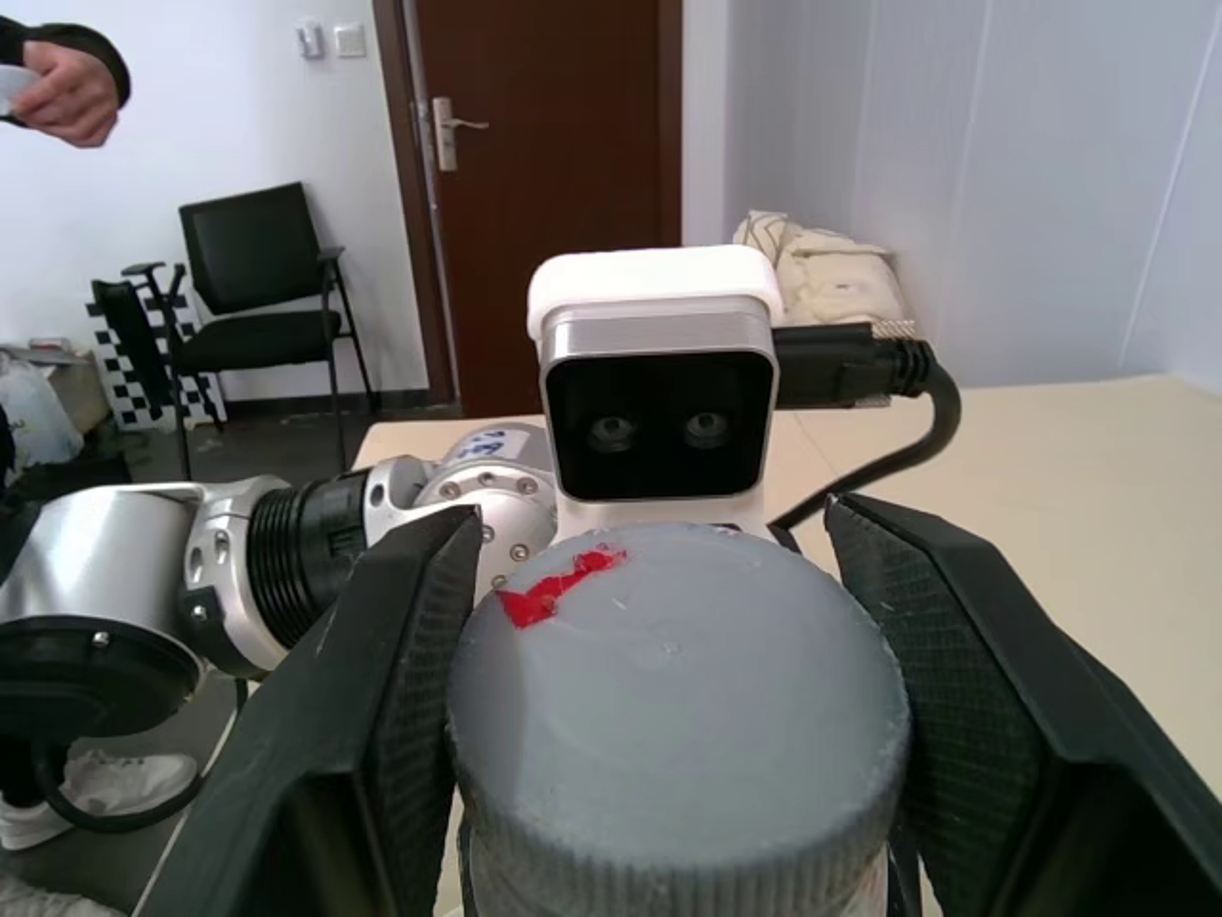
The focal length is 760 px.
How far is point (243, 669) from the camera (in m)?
0.246
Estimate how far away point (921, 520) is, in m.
0.085
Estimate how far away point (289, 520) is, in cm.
23.7
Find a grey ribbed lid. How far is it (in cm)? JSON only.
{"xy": [684, 744], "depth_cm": 6.9}
